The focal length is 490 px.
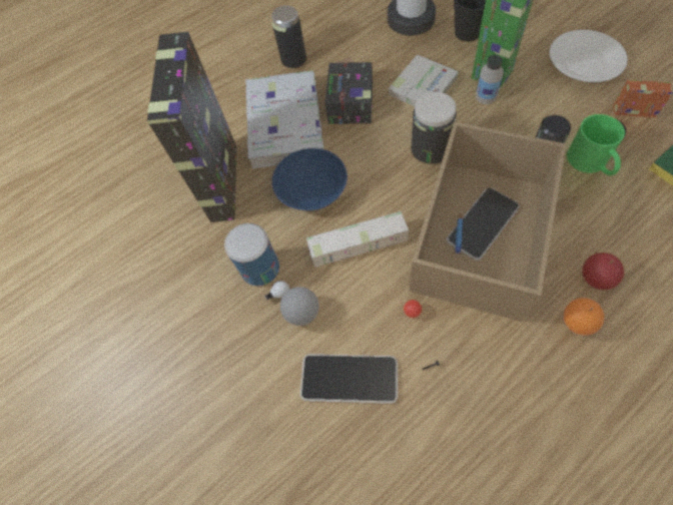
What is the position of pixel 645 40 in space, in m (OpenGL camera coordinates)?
(0.718, 0.493, -1.101)

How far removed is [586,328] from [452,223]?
29.7 centimetres

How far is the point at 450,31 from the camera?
3.844 ft

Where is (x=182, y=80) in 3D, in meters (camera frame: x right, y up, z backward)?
(-0.235, 0.263, -0.754)

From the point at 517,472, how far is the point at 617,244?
0.450m

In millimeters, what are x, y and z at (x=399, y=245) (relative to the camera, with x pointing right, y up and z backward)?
(119, 13, -915)

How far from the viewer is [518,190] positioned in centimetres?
94.3

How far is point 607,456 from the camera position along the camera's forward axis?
71.8 centimetres

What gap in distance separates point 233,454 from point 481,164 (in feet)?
2.267

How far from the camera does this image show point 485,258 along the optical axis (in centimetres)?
88.4

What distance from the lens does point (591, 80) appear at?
40.73 inches

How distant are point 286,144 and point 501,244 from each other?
0.474 m

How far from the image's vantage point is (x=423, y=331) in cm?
83.5

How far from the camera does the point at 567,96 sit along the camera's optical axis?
3.429 feet

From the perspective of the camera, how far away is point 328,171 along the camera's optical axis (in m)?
0.997

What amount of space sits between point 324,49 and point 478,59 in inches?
14.58

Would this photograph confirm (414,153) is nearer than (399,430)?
No

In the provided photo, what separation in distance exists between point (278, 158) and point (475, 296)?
0.492 meters

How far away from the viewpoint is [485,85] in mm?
1014
